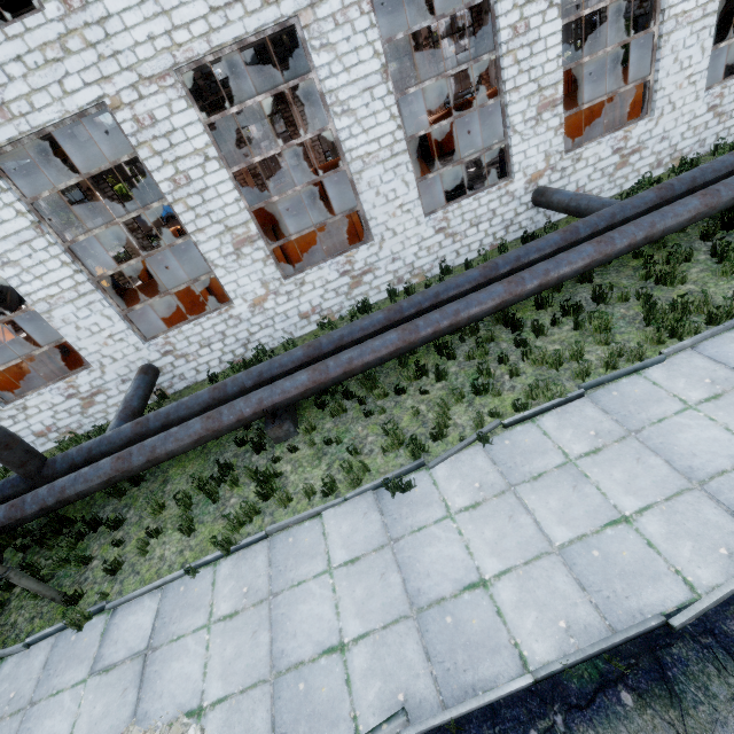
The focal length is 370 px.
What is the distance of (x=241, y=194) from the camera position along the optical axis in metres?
9.45

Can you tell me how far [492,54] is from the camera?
916cm

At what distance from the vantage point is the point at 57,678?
225 inches

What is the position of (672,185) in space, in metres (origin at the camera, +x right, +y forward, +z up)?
(6.99, 8.39, 4.16)

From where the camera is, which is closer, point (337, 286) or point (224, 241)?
point (224, 241)

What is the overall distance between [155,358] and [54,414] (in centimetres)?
361

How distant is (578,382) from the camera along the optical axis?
6633 mm

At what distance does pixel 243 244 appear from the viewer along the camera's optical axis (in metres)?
9.95

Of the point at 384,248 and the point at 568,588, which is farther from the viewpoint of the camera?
the point at 384,248

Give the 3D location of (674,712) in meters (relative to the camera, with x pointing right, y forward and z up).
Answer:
(2.85, 3.40, -3.20)

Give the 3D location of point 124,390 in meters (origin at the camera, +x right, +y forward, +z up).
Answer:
(-7.49, 11.33, -0.73)

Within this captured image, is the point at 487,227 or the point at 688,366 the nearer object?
the point at 688,366

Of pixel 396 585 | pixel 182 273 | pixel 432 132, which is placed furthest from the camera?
pixel 432 132

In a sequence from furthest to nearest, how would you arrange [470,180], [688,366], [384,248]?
[470,180] → [384,248] → [688,366]

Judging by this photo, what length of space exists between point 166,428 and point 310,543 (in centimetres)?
461

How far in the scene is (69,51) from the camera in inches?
288

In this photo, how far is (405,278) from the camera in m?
11.6

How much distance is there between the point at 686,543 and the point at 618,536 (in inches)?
26.3

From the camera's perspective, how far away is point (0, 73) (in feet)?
23.8

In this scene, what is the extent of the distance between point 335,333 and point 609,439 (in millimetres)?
5574

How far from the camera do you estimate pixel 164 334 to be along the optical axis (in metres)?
10.9

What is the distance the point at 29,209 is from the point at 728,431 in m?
14.1

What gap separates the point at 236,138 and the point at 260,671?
2741 cm
